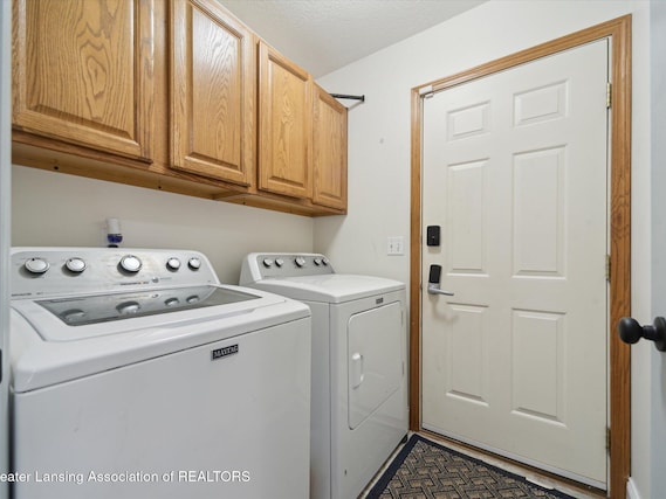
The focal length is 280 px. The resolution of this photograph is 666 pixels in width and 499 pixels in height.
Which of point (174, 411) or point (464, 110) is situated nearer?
point (174, 411)

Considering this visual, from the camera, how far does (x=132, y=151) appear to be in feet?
3.35

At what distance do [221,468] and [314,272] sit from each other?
1337 millimetres

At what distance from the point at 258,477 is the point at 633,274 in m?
1.72

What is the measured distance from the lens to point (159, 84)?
1.09 metres

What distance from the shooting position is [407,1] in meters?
1.64

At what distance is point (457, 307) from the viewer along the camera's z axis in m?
1.74

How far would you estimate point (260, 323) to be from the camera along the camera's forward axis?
0.83m

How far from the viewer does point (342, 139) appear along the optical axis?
2137 mm

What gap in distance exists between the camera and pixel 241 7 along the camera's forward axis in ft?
5.35

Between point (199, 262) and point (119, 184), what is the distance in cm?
52

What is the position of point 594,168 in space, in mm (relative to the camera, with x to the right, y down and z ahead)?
(1240, -385, 1403)

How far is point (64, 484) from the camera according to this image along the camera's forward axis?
0.48 metres

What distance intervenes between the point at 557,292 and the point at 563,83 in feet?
3.46

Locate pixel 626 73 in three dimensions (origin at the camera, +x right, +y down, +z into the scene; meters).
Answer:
(1.31, -0.79, 1.32)

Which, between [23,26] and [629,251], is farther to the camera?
[629,251]

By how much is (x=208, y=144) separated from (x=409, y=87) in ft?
4.61

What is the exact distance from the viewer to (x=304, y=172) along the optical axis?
1760mm

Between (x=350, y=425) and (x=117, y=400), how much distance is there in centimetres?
100

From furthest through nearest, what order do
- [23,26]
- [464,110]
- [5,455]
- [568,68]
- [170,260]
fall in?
[464,110] → [568,68] → [170,260] → [23,26] → [5,455]

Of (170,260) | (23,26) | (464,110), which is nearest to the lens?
(23,26)

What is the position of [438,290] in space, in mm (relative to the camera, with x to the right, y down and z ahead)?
(647, 254, 1783)

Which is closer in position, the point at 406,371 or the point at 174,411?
the point at 174,411
